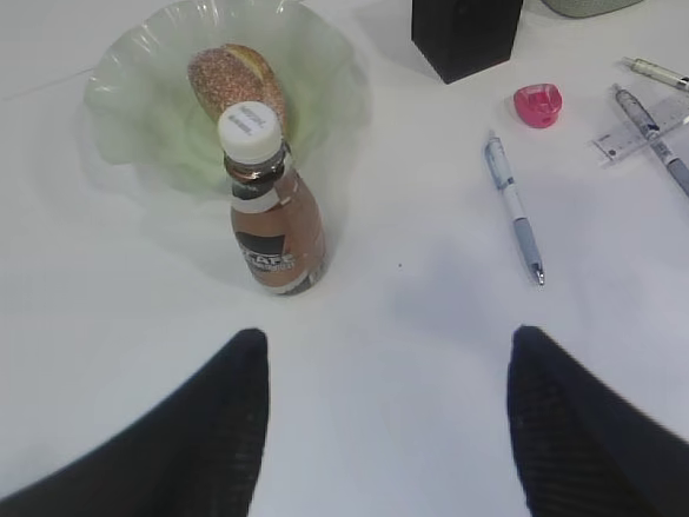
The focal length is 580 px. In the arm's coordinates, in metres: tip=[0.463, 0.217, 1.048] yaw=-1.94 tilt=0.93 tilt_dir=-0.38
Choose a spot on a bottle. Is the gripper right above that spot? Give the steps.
Bottle: at (276, 220)
Where the gripper would land: (376, 510)
Gap right in the image ≈ -0.063 m
Gap up in the image ≈ 0.145 m
Image right, in the arm's axes = (cos(yaw), sin(yaw)) = (cos(-1.94), sin(-1.94)) = (-0.361, -0.933)
Image up, in the arm's axes = (-sin(yaw), cos(yaw)) = (0.933, -0.361)
Move = gap right · image right + gap up · image up = -0.063 · (-0.361, -0.933) + 0.145 · (0.933, -0.361) = (0.158, 0.006) m
Target = tip + move = (0.463, 0.217) + (0.158, 0.006) = (0.621, 0.223) m
Distance to move = √(0.158² + 0.006²) = 0.158 m
Lined up (within 0.02 m)? 0.158 ≥ 0.02, so no
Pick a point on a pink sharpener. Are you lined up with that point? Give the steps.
Pink sharpener: at (537, 100)
Where the gripper would land: (376, 510)
Gap right in the image ≈ 0.138 m
Gap up in the image ≈ 0.319 m
Image right, in the arm's axes = (cos(yaw), sin(yaw)) = (cos(-1.94), sin(-1.94)) = (-0.361, -0.933)
Image up, in the arm's axes = (-sin(yaw), cos(yaw)) = (0.933, -0.361)
Move = gap right · image right + gap up · image up = 0.138 · (-0.361, -0.933) + 0.319 · (0.933, -0.361) = (0.248, -0.244) m
Target = tip + move = (0.463, 0.217) + (0.248, -0.244) = (0.711, -0.027) m
Distance to move = √(0.248² + (-0.244)²) = 0.348 m
Lined up (within 0.02 m)? 0.348 ≥ 0.02, so no
